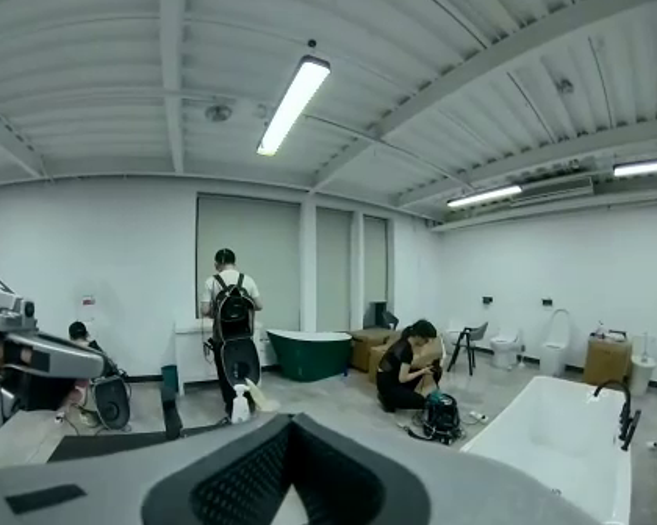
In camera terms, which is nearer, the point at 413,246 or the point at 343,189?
the point at 343,189

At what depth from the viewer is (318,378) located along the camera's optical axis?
3.005m

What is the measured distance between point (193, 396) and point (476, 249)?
539.2cm

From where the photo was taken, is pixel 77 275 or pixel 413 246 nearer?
pixel 77 275

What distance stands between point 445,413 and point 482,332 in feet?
6.337

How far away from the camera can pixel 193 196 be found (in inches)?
117.08

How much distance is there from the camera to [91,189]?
2222 millimetres

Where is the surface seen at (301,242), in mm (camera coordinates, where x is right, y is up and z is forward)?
(-437, 323, 3838)

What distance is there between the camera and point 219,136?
2.419 meters

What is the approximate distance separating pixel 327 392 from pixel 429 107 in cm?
311.5

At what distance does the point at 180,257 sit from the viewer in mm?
2801

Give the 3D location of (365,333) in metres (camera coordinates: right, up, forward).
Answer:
(0.611, -1.128, 3.708)

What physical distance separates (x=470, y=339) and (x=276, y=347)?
9.383ft

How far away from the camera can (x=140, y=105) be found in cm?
160.8

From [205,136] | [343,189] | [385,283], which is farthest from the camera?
[385,283]

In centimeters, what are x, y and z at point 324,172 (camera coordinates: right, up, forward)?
(-3.6, 129.0, 336.9)

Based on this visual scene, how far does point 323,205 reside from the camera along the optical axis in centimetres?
406.0

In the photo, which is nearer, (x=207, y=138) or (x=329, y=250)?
(x=207, y=138)

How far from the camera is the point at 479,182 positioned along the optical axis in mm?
3232

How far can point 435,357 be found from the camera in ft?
9.336

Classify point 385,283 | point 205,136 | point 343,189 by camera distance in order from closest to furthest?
point 205,136 → point 343,189 → point 385,283

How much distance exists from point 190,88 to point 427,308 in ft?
17.673

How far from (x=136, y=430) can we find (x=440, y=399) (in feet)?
9.763
